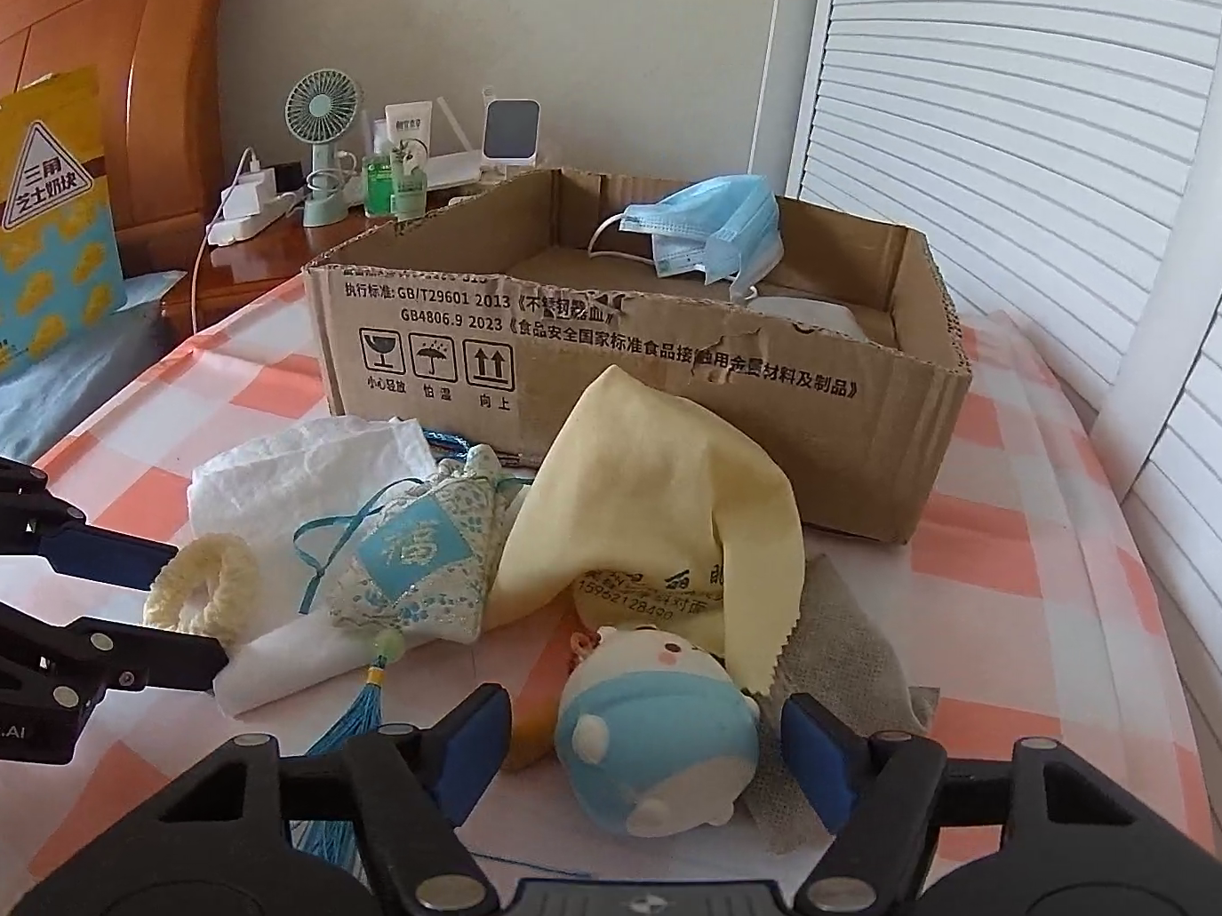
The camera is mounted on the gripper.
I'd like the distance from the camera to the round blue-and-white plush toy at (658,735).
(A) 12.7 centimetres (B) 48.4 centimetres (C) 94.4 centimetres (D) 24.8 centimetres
A
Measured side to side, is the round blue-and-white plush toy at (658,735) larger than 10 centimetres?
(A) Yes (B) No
B
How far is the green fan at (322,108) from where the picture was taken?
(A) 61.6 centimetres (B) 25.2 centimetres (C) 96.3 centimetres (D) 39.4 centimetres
A
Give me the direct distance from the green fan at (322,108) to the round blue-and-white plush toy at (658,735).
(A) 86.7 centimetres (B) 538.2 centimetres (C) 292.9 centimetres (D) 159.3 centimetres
A
